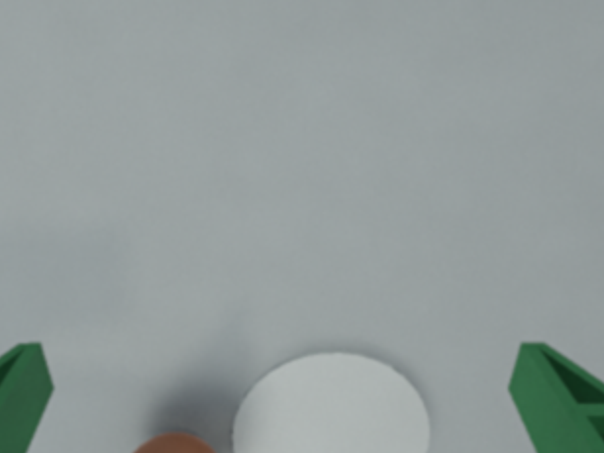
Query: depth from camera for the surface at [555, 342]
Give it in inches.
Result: ~10in
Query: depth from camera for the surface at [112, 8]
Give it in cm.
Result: ~20cm
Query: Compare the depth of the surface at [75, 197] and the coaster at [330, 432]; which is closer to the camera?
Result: The surface at [75, 197]
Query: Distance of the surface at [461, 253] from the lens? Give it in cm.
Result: ~24cm
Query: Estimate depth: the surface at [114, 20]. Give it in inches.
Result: ~8in
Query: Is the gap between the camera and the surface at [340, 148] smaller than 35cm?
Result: Yes
